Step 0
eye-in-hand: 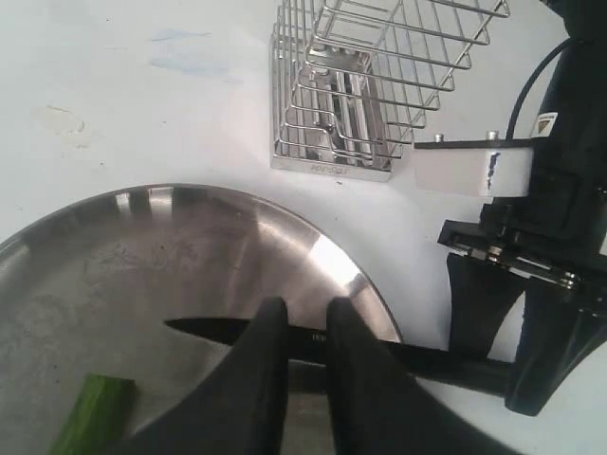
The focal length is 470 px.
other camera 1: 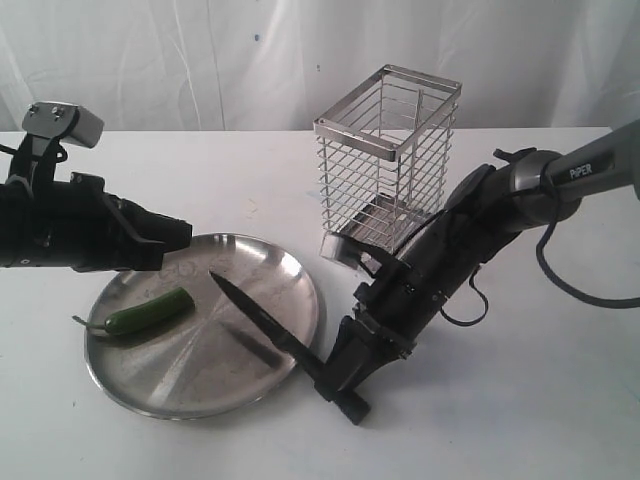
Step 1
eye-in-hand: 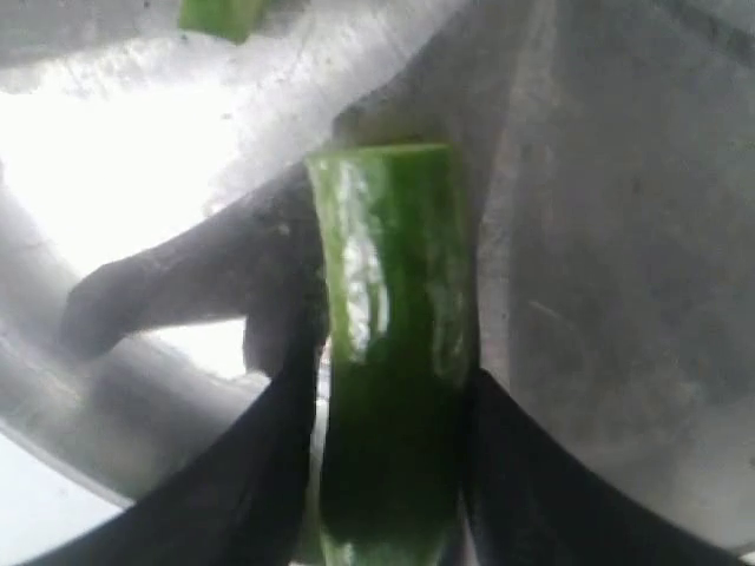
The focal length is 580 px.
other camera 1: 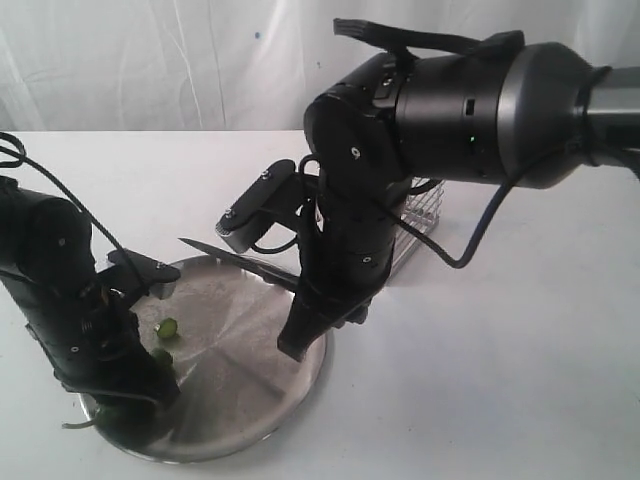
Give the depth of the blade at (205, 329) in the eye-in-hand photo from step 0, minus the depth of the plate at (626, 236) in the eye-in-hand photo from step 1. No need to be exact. 16 centimeters.
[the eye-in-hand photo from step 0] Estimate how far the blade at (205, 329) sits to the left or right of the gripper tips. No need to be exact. 6 centimeters to the left.
